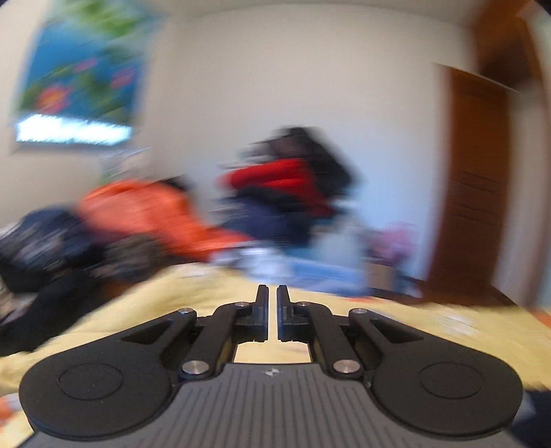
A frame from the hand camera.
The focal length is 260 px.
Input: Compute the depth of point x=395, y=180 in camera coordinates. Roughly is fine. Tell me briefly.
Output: Estimated at 2.0 m.
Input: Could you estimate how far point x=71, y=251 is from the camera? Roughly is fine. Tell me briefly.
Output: The depth is 0.5 m.
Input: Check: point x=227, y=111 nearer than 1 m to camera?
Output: Nope.
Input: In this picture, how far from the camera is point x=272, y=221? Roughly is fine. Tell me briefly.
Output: 1.4 m.
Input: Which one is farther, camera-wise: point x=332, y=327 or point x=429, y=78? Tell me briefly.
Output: Point x=429, y=78 is more distant.
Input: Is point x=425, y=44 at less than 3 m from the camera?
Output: Yep.
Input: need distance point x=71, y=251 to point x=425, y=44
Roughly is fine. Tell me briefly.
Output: I get 2.9 m.
